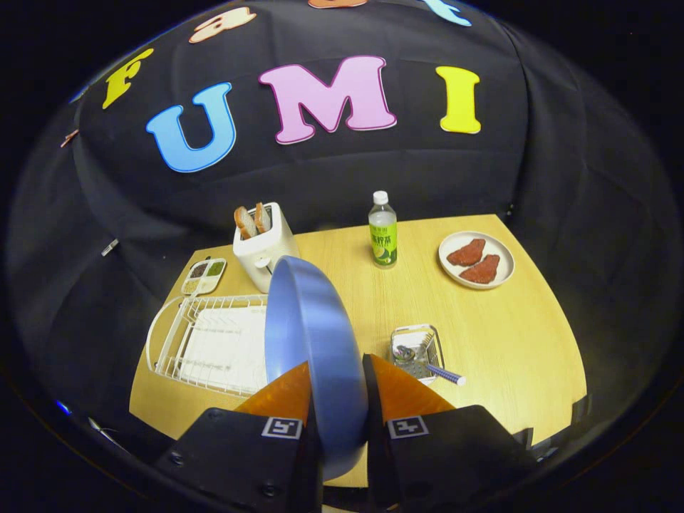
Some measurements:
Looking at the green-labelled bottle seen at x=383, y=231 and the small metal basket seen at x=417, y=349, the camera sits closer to the small metal basket.
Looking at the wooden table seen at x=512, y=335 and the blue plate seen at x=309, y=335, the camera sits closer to the blue plate.
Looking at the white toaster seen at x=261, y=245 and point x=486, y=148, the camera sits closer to the white toaster seen at x=261, y=245.
